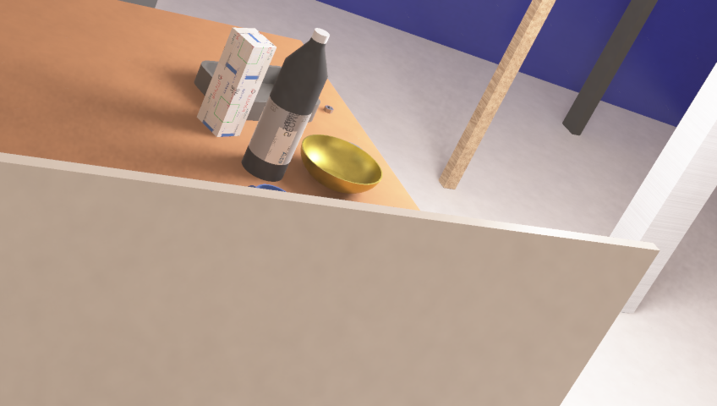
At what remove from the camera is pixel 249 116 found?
2.49 metres

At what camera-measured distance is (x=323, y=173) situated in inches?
91.63

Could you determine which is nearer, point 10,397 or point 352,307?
point 10,397

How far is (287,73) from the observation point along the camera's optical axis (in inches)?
87.07

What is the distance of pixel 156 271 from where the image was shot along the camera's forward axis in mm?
1536

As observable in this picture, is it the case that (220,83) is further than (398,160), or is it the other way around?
(398,160)

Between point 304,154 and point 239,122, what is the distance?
0.505 feet

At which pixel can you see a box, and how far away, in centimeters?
(236, 81), 232.1 centimeters

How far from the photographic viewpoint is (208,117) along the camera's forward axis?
7.827ft

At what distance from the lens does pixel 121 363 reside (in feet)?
5.28

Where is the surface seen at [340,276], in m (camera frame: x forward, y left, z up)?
(1.670, 0.026, -0.103)

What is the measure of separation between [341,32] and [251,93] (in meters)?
2.84

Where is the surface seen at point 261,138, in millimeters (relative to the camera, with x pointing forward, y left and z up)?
(2272, 186, 124)

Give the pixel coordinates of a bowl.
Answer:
[340,164]

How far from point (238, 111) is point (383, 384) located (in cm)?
75.1

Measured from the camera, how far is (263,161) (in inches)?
90.00

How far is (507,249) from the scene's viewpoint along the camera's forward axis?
69.82 inches

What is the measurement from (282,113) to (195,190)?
0.77 meters

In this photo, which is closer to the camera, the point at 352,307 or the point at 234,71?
the point at 352,307
